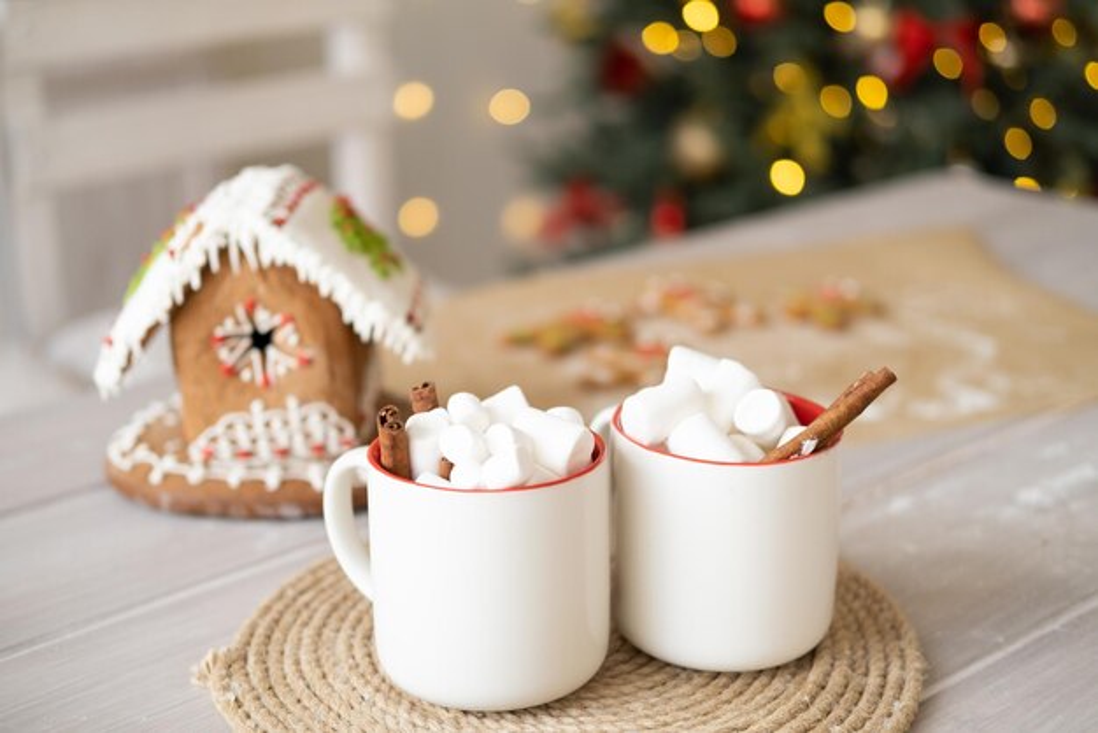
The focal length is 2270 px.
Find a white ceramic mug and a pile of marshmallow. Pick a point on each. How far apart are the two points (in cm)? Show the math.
White ceramic mug: pixel (479, 583), depth ≈ 81.6 cm
Pile of marshmallow: pixel (709, 411), depth ≈ 85.9 cm
Difference across the image ≈ 10.5 cm
Depth difference = 85.9 - 81.6 = 4.3 cm
Straight-line distance = √(difference across the image² + depth difference²) = √(10.5² + 4.3²) = 11.3 cm
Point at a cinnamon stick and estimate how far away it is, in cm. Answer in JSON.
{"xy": [835, 416], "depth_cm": 84.3}
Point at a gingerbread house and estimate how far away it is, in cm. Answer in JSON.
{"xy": [260, 346], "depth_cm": 106.4}
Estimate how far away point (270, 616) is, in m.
0.931
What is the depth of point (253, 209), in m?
1.033
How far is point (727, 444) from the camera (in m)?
0.840
